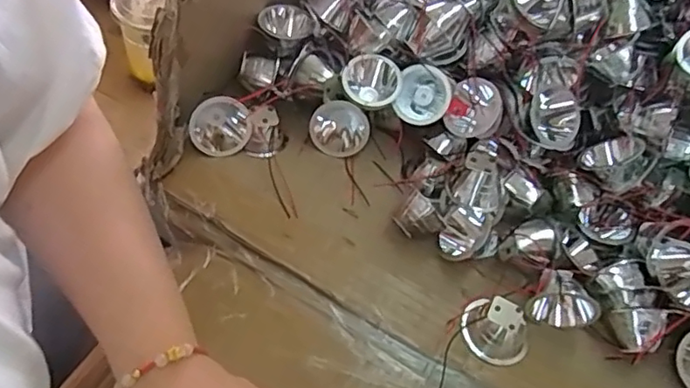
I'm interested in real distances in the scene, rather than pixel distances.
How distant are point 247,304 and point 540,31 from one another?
0.266 metres

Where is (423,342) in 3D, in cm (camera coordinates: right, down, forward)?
(4.8, 9.2, 37.1)

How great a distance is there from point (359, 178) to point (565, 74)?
15.7cm

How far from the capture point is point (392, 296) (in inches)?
15.11

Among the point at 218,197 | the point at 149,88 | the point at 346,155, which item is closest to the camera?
the point at 218,197

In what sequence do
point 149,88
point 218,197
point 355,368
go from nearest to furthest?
point 355,368 → point 218,197 → point 149,88

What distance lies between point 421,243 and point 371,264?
0.129ft

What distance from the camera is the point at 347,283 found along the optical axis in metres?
0.382

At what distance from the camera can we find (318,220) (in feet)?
1.333

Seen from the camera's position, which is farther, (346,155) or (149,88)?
(149,88)

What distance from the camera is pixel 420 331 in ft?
1.229

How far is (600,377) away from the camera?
372 millimetres

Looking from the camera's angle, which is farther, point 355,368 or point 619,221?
point 619,221

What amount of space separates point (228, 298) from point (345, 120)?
156 mm

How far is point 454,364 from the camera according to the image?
1.203 feet

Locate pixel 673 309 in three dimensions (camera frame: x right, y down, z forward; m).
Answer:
(0.197, 0.069, 0.365)

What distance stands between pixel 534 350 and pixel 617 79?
0.187m

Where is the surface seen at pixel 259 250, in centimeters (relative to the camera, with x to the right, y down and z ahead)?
(-5.6, 3.7, 38.8)

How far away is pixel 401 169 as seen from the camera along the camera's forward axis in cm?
44.6

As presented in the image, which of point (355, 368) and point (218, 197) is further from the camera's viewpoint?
point (218, 197)

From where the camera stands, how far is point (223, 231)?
391 millimetres

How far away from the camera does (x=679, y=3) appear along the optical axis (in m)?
0.414

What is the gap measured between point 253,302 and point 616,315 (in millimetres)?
224
